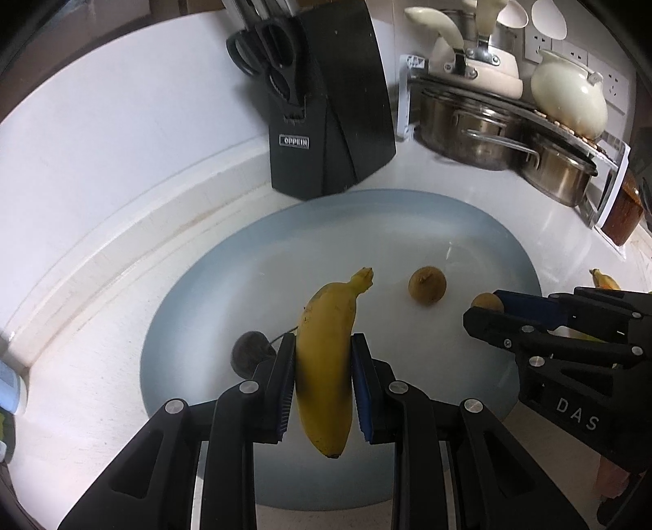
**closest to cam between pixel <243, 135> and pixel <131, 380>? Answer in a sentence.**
The nearer one is pixel <131, 380>.

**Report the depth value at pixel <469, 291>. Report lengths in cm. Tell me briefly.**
16.8 centimeters from the camera.

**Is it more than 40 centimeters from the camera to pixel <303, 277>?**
nope

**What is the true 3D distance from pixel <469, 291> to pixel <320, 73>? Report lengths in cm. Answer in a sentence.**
It's about 21.2 centimeters.

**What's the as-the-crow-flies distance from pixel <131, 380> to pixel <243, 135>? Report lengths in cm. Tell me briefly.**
Just about 28.4 centimeters.

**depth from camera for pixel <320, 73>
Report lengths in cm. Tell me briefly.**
15.7 centimeters or so.

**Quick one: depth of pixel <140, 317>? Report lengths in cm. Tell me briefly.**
Roughly 18.0 centimeters.

